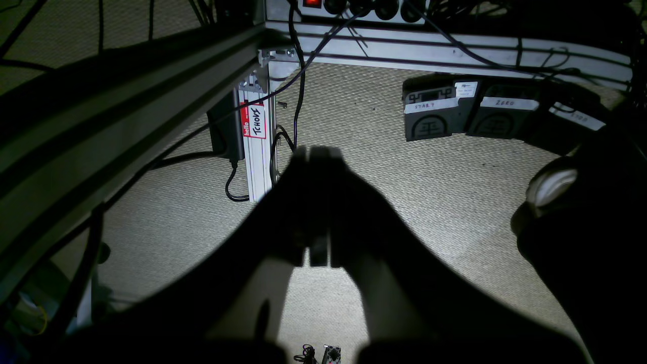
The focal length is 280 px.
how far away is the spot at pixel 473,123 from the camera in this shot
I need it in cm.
55.8 centimeters

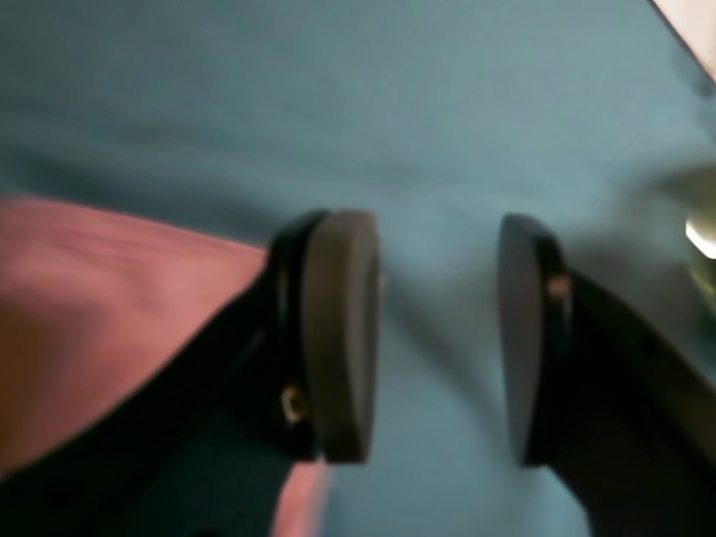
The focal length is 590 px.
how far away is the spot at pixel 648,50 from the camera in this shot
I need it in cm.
26.2 centimeters

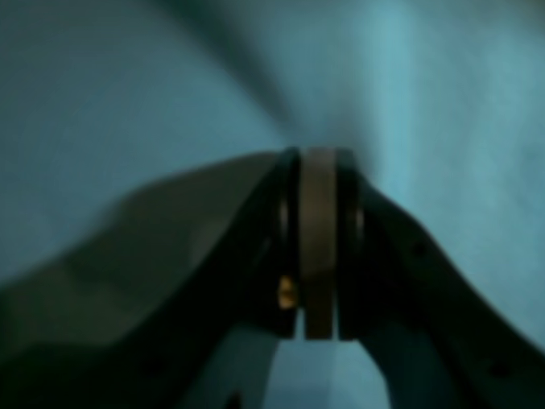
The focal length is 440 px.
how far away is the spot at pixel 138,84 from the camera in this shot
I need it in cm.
9.4 centimeters

